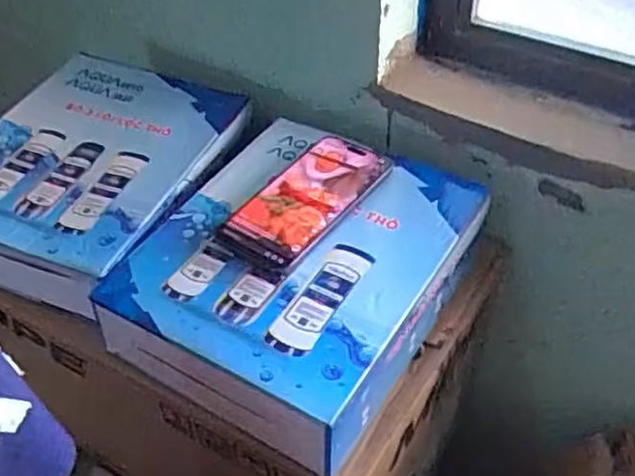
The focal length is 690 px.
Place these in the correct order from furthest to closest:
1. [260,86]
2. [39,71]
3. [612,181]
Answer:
[39,71] > [260,86] > [612,181]

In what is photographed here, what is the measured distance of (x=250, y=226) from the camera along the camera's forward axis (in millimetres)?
556

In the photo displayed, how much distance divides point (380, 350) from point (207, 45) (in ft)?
1.296

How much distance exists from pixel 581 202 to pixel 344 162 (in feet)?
0.658

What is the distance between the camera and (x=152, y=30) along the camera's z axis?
2.395 feet

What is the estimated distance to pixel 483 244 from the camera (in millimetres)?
639

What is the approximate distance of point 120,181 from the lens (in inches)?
24.54

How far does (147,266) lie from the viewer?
0.542m

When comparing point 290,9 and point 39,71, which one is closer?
point 290,9

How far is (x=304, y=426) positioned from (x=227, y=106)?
0.346 m

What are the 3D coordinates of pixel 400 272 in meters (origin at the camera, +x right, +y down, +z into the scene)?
(0.063, 0.026, 0.526)

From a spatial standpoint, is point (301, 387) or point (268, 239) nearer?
point (301, 387)

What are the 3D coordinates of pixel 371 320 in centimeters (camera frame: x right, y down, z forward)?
(3.8, 5.9, 49.4)

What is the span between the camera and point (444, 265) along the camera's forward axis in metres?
0.546

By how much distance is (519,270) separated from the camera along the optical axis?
0.634 m

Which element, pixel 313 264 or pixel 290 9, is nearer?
pixel 313 264

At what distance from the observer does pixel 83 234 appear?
1.860ft

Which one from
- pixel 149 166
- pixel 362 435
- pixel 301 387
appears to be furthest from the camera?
pixel 149 166

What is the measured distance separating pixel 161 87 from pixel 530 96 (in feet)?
1.220

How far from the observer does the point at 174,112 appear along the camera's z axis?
2.256 feet

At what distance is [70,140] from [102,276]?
0.195m

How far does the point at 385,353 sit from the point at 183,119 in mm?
333

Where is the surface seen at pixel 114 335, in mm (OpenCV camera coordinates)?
(-164, 79, 545)
